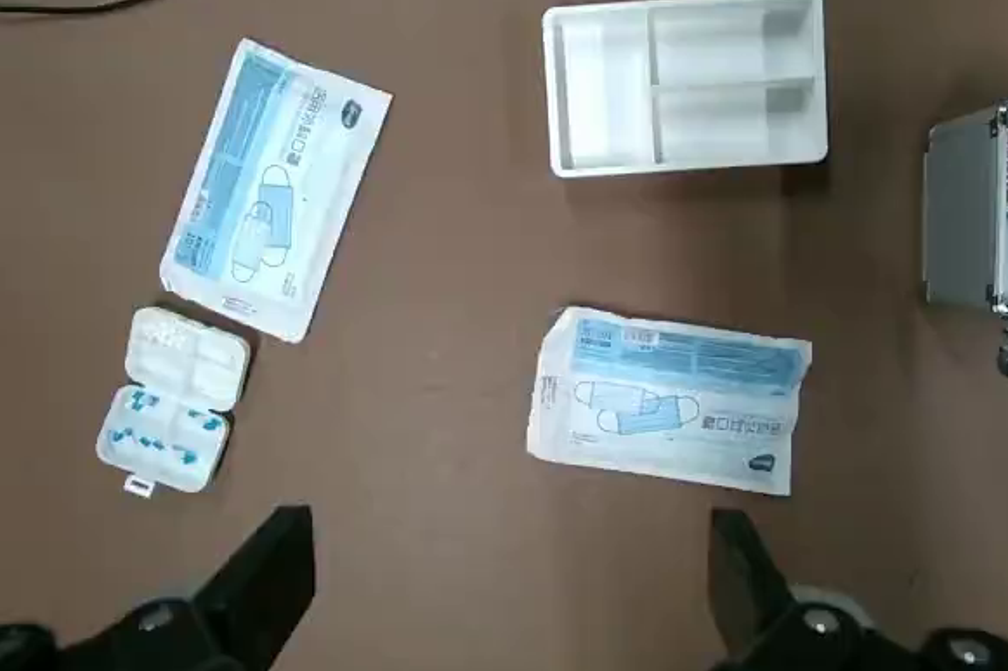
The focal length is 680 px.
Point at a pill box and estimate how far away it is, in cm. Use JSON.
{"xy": [163, 430], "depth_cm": 62.9}
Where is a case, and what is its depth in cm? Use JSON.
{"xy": [986, 260], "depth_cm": 50.1}
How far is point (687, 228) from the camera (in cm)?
61.1
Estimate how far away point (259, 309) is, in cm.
62.4
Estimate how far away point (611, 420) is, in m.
0.615
